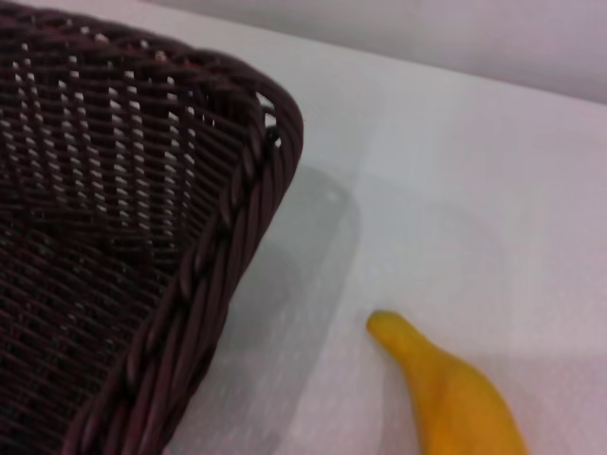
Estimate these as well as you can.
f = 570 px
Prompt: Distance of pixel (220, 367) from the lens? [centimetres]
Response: 29.1 centimetres

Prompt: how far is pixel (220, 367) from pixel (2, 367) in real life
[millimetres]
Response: 107 millimetres

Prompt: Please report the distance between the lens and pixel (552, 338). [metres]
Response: 0.295 metres

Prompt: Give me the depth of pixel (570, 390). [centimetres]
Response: 28.0 centimetres

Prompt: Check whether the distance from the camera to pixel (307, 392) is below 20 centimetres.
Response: no

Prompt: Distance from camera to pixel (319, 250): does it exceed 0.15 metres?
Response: yes

